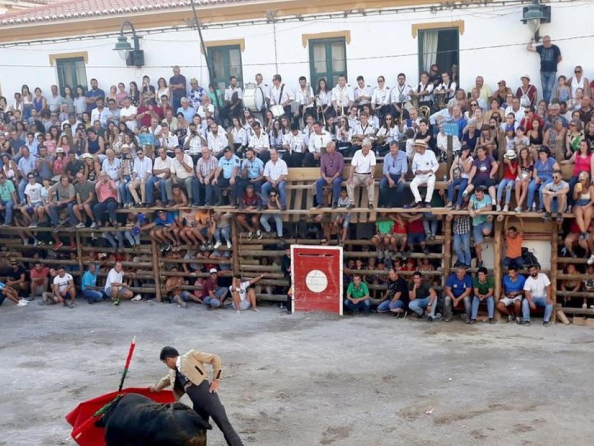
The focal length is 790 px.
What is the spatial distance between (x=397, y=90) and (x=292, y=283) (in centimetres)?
547

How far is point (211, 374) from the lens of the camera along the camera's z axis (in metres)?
9.19

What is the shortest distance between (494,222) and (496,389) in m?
4.56

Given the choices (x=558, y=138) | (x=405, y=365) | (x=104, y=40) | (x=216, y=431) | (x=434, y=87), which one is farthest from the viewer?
(x=104, y=40)

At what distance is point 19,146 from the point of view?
67.2 feet

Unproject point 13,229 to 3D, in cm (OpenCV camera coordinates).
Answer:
(-695, 17, 1893)

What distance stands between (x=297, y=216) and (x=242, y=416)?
661 centimetres

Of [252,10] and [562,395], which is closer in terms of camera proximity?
[562,395]

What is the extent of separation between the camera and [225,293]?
56.5ft

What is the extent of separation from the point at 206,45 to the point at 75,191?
5735 millimetres

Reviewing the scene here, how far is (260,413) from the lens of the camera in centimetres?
1107

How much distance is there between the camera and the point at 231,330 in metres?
15.4

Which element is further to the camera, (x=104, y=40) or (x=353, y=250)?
(x=104, y=40)

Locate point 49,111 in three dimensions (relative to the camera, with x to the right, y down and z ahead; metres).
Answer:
(-7.04, -3.19, 22.14)

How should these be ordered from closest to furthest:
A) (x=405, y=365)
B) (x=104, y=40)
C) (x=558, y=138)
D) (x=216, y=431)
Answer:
(x=216, y=431) < (x=405, y=365) < (x=558, y=138) < (x=104, y=40)

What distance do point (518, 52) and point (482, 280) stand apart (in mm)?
6169

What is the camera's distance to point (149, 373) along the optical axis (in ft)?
42.1

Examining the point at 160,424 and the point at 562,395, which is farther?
the point at 562,395

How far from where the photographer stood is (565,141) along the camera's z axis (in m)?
16.0

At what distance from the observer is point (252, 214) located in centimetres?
1710

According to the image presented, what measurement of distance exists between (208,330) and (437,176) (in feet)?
18.8

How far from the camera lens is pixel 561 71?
1833 centimetres

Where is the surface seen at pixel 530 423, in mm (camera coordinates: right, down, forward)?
(3054, 2623, 10467)
